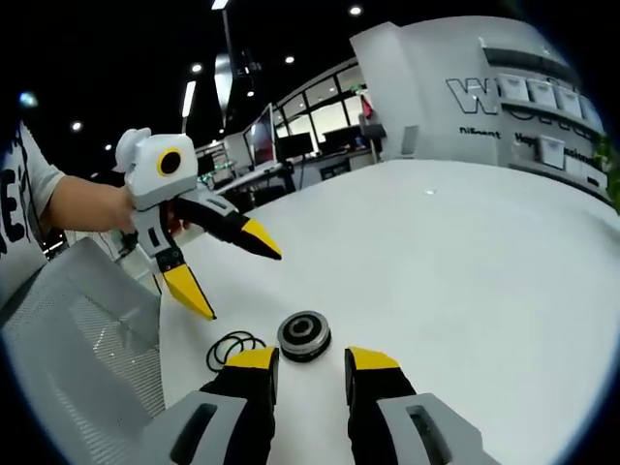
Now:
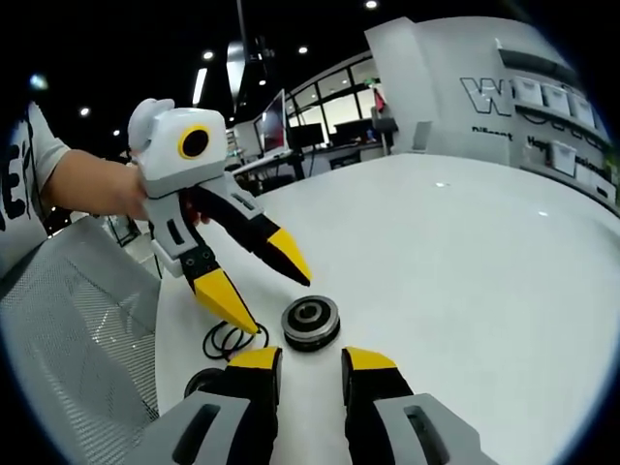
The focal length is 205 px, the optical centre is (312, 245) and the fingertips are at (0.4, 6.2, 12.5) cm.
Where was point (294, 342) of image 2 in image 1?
[289, 354]
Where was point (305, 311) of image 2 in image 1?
[298, 326]
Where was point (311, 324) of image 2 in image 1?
[304, 337]
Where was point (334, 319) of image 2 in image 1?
[325, 332]
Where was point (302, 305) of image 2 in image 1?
[296, 321]
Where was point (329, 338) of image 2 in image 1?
[322, 349]
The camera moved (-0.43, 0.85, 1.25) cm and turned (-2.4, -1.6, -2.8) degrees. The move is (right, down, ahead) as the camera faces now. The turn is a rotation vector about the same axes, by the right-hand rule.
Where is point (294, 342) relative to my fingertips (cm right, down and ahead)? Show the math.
Same point in image 1: (289, 354)
Lens distortion: too large to triangulate
Estimated depth ≈ 13.1 cm
Right of the camera ≈ -1.3 cm
Down from the camera ≈ 6.7 cm
Offset = (right, down, depth) − fingertips = (-1.3, 6.7, 13.1) − (0.4, 6.2, 12.5) = (-1.7, 0.5, 0.6) cm
Between the fingers? maybe
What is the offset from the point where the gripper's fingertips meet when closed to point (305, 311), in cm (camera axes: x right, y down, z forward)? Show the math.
Same point in image 1: (298, 326)
Lens distortion: small
Corrected for the turn = (298, 326) rotated by (2.4, 1.6, 2.8) degrees = (300, 315)
Disparity in x = 300 − 305 = -5 px, too small to triangulate
Estimated depth ≈ 14.3 cm
Right of the camera ≈ -0.5 cm
Down from the camera ≈ 4.8 cm
Offset = (right, down, depth) − fingertips = (-0.5, 4.8, 14.3) − (0.4, 6.2, 12.5) = (-0.9, -1.4, 1.8) cm
Between the fingers? no
